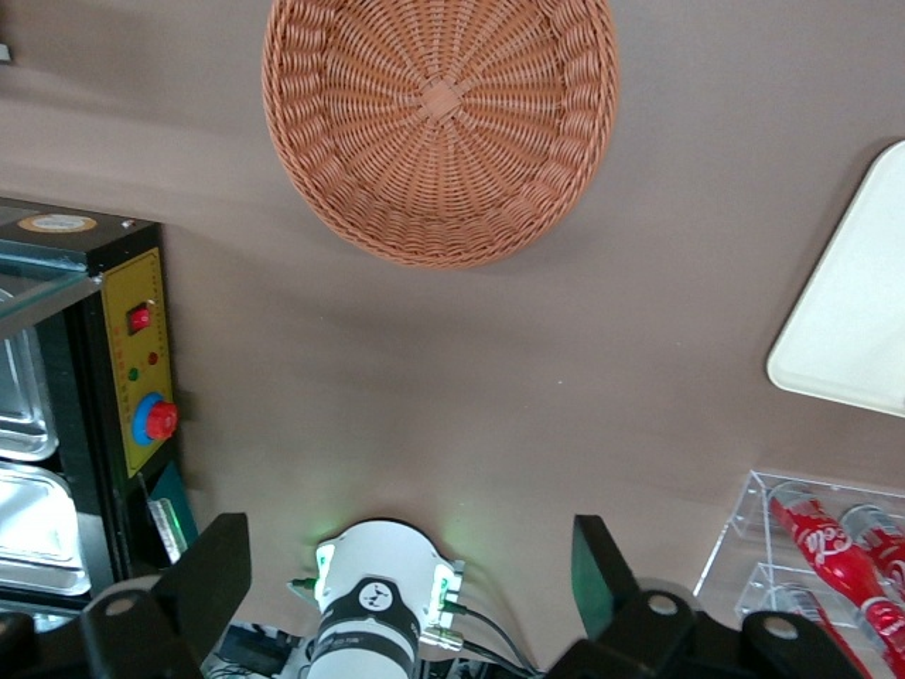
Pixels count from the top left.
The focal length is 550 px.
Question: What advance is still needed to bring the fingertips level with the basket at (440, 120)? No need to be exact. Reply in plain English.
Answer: That'd be 37 cm.

